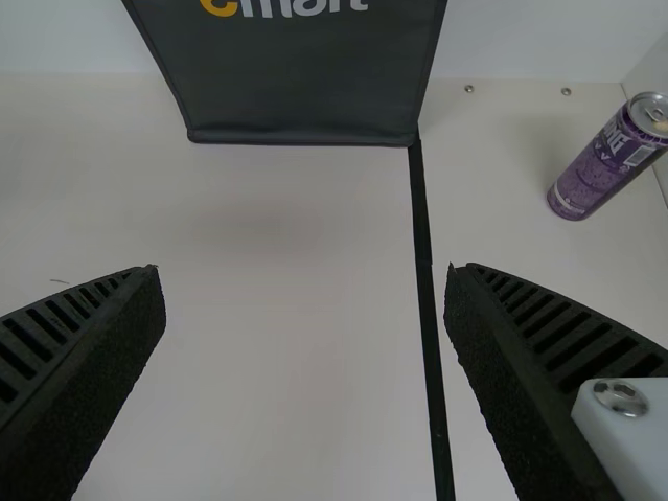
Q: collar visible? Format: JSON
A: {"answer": false}
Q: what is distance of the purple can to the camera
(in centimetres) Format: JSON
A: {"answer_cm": 40.1}
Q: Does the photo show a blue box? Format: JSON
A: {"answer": false}
